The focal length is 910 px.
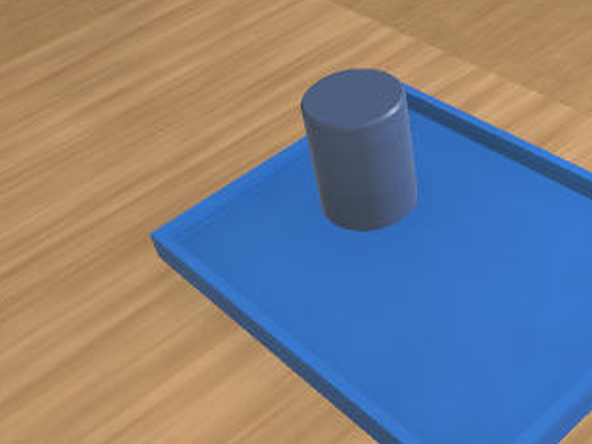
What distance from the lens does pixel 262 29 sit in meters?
0.423

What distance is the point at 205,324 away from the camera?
0.287 metres

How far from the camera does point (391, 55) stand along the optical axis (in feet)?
1.268

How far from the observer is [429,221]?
0.298 m

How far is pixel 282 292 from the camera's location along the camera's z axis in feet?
0.937

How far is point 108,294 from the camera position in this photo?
306 millimetres

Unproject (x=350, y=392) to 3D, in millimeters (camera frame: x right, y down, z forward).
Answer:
(15, 45, 242)

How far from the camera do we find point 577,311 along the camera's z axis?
0.846 feet

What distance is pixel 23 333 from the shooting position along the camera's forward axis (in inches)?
11.78
